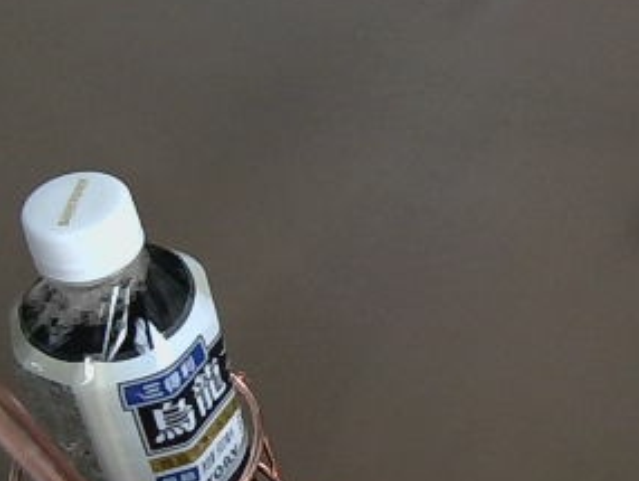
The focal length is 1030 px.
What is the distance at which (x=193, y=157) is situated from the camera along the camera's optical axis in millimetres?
647

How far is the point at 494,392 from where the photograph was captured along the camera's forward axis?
46.3 cm

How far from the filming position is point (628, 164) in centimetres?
53.0

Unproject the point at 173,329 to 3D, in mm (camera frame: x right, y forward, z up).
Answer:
(-41, 292, -25)

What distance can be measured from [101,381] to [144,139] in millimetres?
404

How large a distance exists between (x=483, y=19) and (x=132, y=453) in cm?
43.0

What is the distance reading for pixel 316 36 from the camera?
69.3cm

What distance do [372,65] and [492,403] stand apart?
27.1 cm

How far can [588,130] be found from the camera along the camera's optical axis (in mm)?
555

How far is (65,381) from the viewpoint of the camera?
28.8 cm

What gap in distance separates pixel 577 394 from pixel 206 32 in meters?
0.408

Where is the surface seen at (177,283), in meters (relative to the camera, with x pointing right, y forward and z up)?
(-0.040, 0.298, -0.012)

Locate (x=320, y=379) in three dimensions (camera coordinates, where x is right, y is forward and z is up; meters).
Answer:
(0.001, 0.499, -0.067)

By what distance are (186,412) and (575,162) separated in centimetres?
30.9

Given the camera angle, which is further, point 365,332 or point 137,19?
point 137,19

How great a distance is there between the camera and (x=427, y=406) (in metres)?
0.469

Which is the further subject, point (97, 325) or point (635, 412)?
point (635, 412)

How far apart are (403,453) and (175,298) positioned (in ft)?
0.642

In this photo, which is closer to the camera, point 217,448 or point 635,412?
point 217,448

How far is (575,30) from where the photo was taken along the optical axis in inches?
24.25

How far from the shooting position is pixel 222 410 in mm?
323

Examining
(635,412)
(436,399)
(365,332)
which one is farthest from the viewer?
(365,332)

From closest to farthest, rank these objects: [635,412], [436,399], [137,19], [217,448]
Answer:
[217,448], [635,412], [436,399], [137,19]
